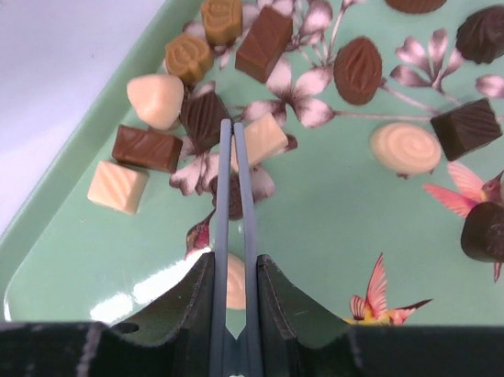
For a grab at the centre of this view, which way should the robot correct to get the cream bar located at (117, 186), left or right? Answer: Left
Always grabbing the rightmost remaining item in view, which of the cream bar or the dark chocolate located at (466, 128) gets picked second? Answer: The cream bar
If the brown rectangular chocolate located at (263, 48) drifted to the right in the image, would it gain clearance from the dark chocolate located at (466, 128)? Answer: No
